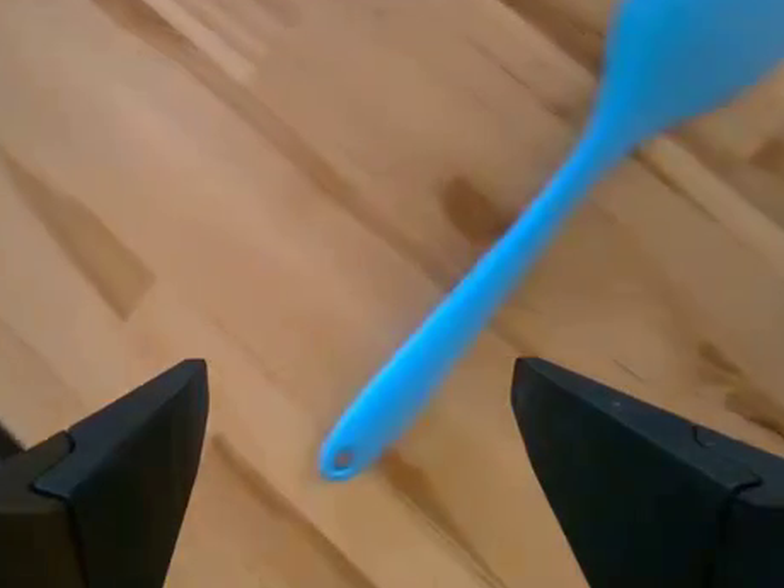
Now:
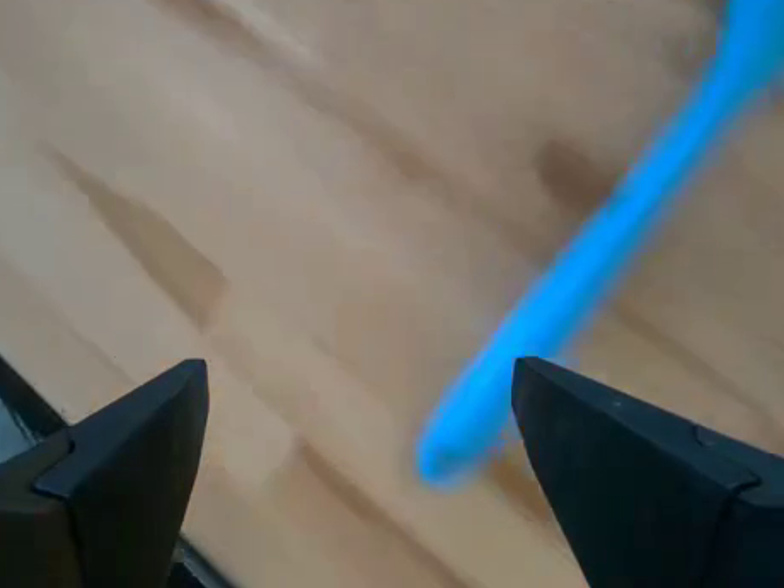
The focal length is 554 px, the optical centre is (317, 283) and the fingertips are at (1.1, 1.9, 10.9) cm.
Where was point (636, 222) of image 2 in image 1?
[525, 258]
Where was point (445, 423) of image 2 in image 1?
[347, 420]
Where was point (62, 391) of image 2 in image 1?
out of view
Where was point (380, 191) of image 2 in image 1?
[301, 205]
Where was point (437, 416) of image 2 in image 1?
[340, 413]
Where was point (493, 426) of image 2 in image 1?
[394, 425]
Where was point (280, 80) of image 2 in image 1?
[212, 91]
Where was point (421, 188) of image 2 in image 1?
[338, 205]
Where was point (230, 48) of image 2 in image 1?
[165, 55]
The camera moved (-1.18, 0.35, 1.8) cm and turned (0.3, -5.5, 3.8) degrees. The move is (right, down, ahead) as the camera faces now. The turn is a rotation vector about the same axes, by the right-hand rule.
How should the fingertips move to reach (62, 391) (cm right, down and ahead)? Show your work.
Same point in image 1: out of view, so can't triangulate
Depth ≈ 30.8 cm
Right of the camera ≈ -14.3 cm
Down from the camera ≈ 6.1 cm
From the fingertips = (right, down, depth) - fingertips = (-14.3, 6.1, 30.8) - (1.1, 1.9, 10.9) = (-15.4, 4.2, 19.9) cm
Would closing now pinch that exact spot? no
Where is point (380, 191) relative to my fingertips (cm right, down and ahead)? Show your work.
Same point in image 1: (301, 205)
Lens distortion: small
Without the rotation = (301, 205) rotated by (-0.3, 5.5, -3.8) degrees = (349, 207)
Shift in x = 349 - 380 = -31 px
Pixels from centre = 349 - 317 = 32 px
Depth = (focal length * move right - pixels from centre * move ahead) / shift = (554 * (-1.18) - 32 * 1.8) / (-31) = (-653.72 - 57.6) / (-31) = -711.32 / (-31) = 22.9 cm
Right of the camera = (x - centre x) * depth / focal length = (380 - 317) * 22.9 / 554 = 2.6 cm
Down from the camera = (y - centre y) * depth / focal length = (191 - 283) * 22.9 / 554 = -3.8 cm
From the fingertips = (right, down, depth) - fingertips = (2.6, -3.8, 22.9) - (1.1, 1.9, 10.9) = (1.5, -5.7, 12.0) cm
Would closing now pinch that exact spot? no
